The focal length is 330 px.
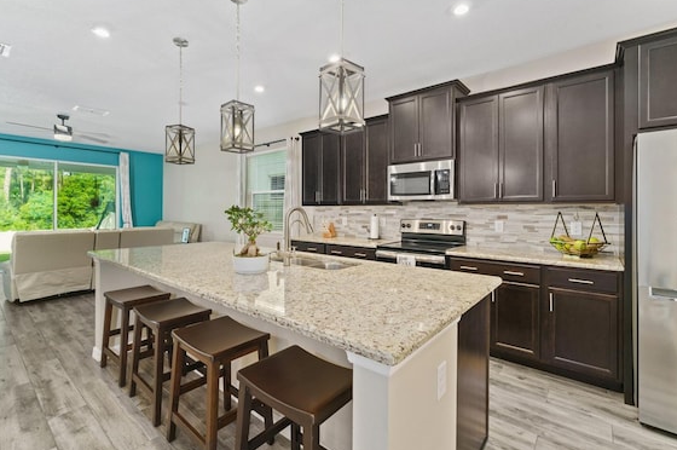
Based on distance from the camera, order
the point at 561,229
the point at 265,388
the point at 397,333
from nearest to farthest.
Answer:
the point at 397,333 → the point at 265,388 → the point at 561,229

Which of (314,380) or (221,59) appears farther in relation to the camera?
(221,59)

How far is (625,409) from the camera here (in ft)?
7.23

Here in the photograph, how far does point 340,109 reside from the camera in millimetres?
1731

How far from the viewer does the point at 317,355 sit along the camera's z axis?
1.66 m

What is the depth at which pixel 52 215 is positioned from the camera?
6.80 m

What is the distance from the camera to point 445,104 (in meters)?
3.24

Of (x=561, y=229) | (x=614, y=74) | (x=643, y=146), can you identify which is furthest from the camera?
(x=561, y=229)

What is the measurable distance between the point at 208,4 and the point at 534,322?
3331 millimetres

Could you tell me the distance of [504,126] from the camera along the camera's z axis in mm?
2992

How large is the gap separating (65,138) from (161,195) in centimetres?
375

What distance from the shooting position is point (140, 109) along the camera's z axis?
4663 millimetres

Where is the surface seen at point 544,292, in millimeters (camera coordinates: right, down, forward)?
(1574, 511, 2581)

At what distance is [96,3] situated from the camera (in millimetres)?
2236

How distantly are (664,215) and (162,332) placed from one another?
300 centimetres

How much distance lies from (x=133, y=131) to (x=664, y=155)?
698 centimetres

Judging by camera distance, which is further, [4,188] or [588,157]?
[4,188]

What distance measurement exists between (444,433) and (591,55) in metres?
3.20

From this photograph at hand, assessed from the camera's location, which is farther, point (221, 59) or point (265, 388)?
point (221, 59)

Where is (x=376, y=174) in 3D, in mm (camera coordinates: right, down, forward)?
(442, -587, 3887)

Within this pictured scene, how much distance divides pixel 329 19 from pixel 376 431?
8.35 ft

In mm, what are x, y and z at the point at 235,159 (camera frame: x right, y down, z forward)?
(-1948, -1244, 6249)

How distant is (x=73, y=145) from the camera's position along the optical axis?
6.97m
